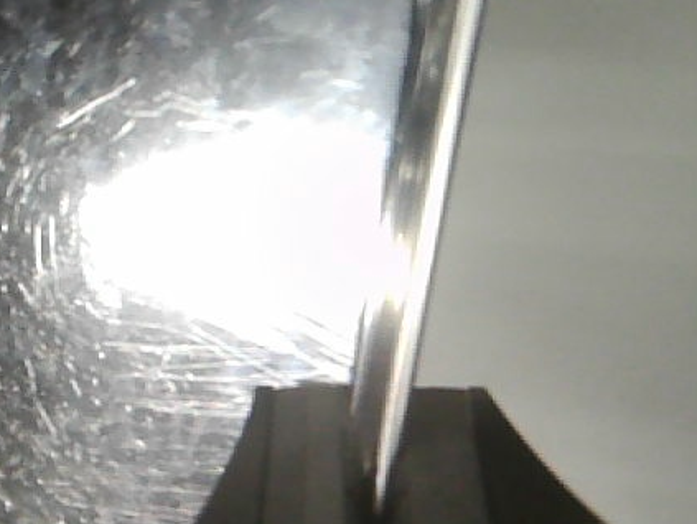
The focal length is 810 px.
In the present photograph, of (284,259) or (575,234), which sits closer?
(284,259)

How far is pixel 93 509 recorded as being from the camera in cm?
17.2

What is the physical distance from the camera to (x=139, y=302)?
17.1 centimetres

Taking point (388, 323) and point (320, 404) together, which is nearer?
point (320, 404)

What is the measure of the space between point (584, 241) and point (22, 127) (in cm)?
126.9

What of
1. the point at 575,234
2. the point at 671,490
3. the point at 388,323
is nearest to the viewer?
the point at 388,323

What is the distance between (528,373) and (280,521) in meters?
1.078

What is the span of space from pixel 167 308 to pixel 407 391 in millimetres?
76

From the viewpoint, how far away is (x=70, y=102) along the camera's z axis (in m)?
0.175

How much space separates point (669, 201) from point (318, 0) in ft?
4.579

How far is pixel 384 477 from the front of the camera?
0.097m

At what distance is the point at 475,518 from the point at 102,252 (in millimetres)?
111

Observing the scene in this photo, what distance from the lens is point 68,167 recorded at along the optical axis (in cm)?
17.4

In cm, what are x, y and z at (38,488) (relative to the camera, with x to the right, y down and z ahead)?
(-6.4, 4.7, 17.4)

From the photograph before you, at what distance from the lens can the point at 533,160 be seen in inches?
62.97

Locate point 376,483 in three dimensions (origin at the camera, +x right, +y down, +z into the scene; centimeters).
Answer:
(0.3, 2.6, 9.8)

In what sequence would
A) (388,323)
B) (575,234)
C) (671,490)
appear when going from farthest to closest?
(575,234) → (671,490) → (388,323)

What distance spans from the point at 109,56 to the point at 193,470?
89 mm

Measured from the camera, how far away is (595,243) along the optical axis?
1.345 meters

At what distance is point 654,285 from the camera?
1251 millimetres

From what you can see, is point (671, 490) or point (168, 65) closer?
point (168, 65)

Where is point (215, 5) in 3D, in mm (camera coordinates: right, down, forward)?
(-28, -55, 172)

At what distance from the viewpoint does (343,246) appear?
0.558 feet
